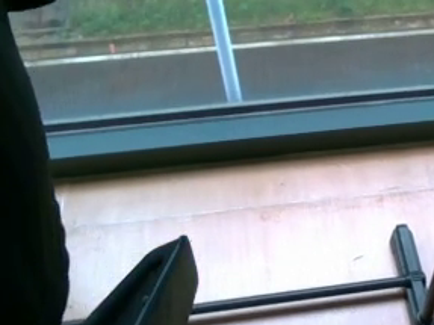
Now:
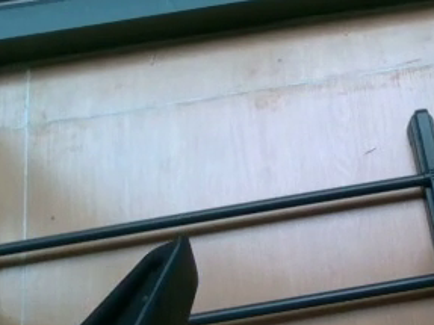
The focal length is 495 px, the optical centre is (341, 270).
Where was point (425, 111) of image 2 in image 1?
[405, 225]
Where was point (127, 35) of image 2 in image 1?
[155, 160]
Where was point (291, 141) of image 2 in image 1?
[289, 248]
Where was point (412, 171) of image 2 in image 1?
[394, 274]
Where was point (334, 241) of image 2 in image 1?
out of view
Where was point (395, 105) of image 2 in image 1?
[379, 221]
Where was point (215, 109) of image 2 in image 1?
[225, 220]
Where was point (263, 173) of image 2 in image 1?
[265, 273]
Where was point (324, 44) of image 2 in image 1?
[320, 173]
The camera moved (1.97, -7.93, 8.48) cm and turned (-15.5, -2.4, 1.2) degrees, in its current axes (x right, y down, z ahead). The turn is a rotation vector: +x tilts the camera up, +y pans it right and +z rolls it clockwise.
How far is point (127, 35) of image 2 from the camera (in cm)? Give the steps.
Match in image 1: (155, 160)
Lens distortion: small
Without the rotation = (155, 160) rotated by (15.5, 2.4, -1.2) degrees = (157, 14)
Parallax in x = 157 - 127 = 30 px
Pixels from centre = 157 - 341 = -184 px
Depth = (focal length * move right - pixels from centre * move ahead) / parallax = (495 * 1.97 - (-184) * 8.48) / 30 = (975.15 - (-1560.32)) / 30 = 2535.47 / 30 = 84.5 cm
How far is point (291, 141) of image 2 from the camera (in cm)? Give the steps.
Match in image 1: (289, 248)
Lens distortion: small
Without the rotation = (289, 248) rotated by (15.5, 2.4, -1.2) degrees = (306, 110)
Parallax in y = 110 - 141 = -31 px
Pixels from centre = 110 - 270 = -160 px
Depth = (focal length * move down - pixels from centre * move ahead) / parallax = (495 * (-7.93) - (-160) * 8.48) / (-31) = (-3925.35 - (-1356.8)) / (-31) = -2568.55 / (-31) = 82.9 cm
